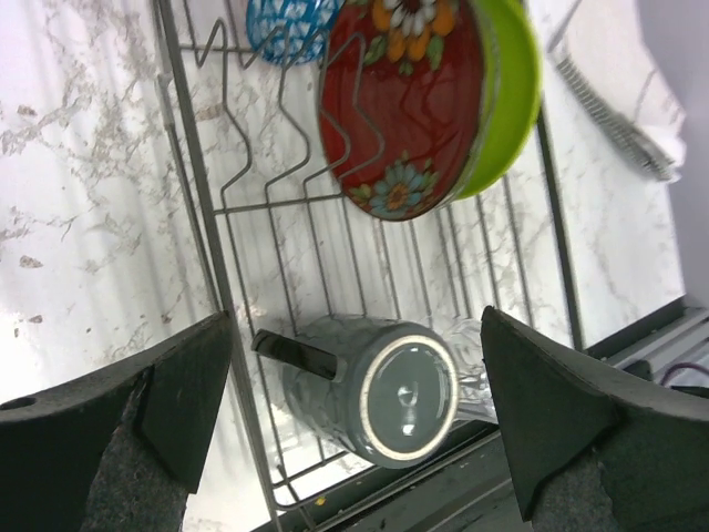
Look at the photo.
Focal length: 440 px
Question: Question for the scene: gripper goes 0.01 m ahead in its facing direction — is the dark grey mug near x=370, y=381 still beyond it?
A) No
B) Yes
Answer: B

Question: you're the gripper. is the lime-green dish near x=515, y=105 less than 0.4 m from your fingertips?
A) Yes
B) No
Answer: A

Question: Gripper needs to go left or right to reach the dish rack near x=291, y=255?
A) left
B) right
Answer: A

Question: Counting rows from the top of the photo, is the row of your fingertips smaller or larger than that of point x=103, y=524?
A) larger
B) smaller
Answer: B

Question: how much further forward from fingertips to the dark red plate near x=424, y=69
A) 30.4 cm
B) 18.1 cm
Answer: B

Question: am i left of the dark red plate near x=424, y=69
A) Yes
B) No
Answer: A

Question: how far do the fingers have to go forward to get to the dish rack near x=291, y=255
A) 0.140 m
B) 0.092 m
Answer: A

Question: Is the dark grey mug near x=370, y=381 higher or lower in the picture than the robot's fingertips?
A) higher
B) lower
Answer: B

